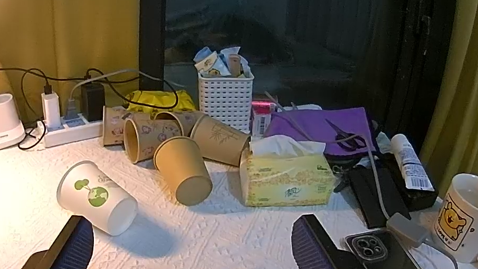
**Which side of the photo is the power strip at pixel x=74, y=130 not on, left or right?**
right

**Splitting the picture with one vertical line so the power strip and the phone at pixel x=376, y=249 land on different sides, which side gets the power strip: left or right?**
left

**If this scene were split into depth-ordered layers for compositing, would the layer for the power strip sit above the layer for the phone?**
no

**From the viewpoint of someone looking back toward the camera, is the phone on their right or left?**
left

